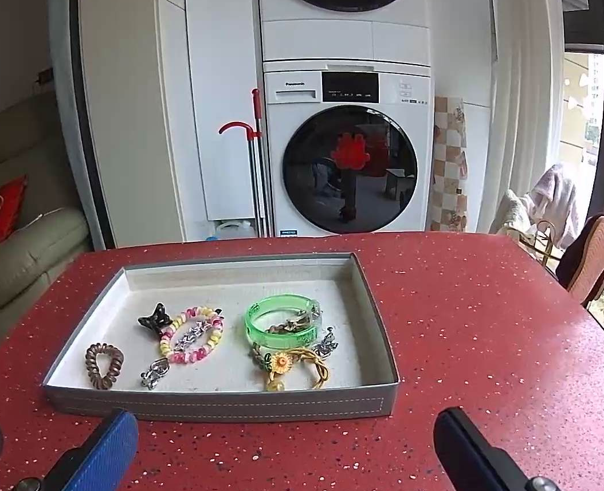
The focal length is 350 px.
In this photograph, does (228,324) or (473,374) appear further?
(228,324)

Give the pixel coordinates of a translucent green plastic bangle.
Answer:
[279, 319]

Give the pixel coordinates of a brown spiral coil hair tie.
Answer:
(104, 367)

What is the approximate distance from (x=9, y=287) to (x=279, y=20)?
1179mm

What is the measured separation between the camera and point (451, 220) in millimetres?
1382

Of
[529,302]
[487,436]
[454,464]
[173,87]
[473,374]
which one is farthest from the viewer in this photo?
[173,87]

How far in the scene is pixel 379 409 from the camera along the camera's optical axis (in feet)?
0.770

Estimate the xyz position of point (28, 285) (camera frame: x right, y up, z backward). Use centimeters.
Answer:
(-75.5, -7.4, -76.3)

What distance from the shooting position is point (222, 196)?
1.349 m

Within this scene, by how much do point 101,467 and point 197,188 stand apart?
1262 millimetres

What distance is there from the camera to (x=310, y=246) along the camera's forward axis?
52.5 centimetres

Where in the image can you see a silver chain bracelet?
(157, 372)

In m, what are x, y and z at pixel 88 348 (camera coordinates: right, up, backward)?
(-0.219, -0.097, -0.302)

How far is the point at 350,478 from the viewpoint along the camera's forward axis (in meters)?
0.192

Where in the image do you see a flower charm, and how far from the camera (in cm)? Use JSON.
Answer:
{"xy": [282, 361], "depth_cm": 27.6}

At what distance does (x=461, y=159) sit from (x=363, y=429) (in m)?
1.314

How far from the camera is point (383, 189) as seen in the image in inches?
51.04

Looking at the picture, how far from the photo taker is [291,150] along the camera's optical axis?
1.237 m

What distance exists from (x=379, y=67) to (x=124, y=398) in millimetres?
1225

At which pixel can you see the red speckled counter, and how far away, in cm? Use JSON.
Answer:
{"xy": [438, 321], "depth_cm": 34.9}

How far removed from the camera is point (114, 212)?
1034 millimetres

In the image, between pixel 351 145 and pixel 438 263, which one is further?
pixel 351 145
